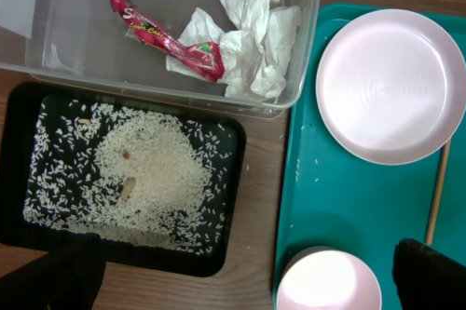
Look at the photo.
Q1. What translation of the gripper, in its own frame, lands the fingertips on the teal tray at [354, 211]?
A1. Right by 13.2 cm, down by 17.6 cm and forward by 23.7 cm.

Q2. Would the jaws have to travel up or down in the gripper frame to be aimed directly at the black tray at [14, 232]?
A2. Down.

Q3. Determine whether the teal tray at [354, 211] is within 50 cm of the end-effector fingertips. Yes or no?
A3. Yes.

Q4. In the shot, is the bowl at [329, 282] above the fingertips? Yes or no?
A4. No.

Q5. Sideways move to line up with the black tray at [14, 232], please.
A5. Left by 29.2 cm.

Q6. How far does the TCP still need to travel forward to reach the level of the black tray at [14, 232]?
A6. 21.2 cm.

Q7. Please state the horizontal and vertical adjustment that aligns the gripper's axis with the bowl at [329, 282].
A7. Right by 9.8 cm and down by 24.9 cm.

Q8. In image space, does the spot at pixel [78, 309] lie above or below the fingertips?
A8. Below.

